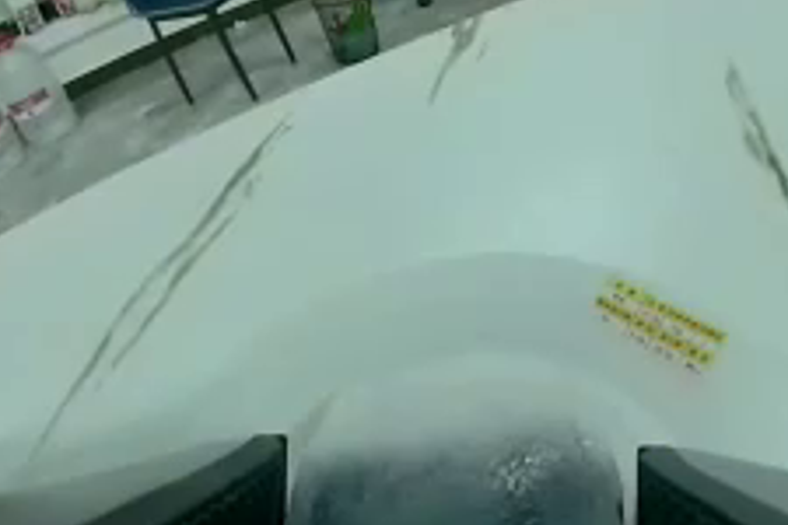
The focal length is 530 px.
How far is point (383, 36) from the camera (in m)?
2.408
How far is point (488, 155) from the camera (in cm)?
20.9
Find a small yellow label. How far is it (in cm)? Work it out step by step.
Location: (660, 323)
Opposite edges: (603, 294), (717, 356)
Span in pixels = √((717 - 603)² + (356 - 294)²) = 130 px
Real span ≈ 3.6 cm
Depth = focal length × real span / span in pixels = 530 × 3.6 / 130 = 14.7 cm
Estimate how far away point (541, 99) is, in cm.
23.6
